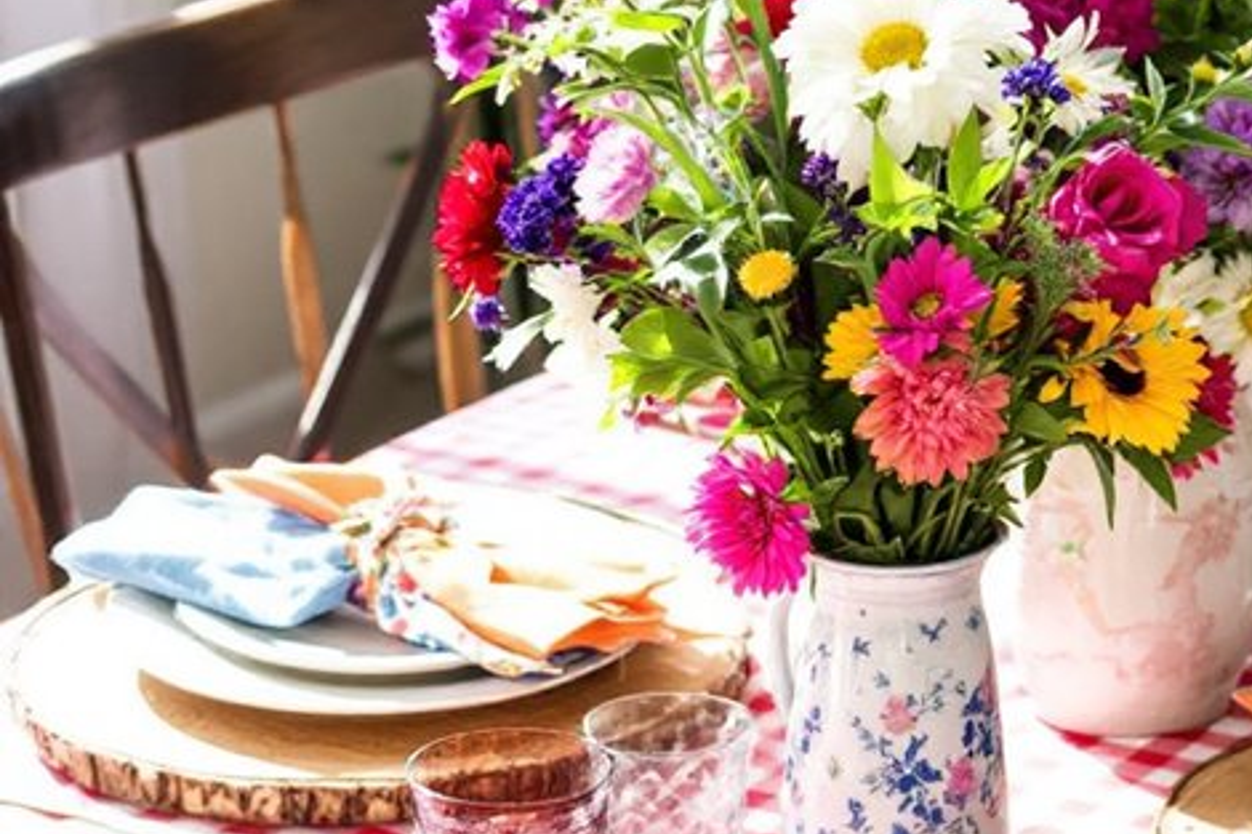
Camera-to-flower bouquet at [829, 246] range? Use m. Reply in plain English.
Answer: The flower bouquet at [829, 246] is at a depth of 1.8 m.
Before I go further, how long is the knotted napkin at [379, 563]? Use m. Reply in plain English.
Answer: Measured along its longest side, the knotted napkin at [379, 563] is about 0.3 m.
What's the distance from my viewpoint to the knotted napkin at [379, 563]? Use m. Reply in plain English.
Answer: The camera is separated from the knotted napkin at [379, 563] by 2.1 m.
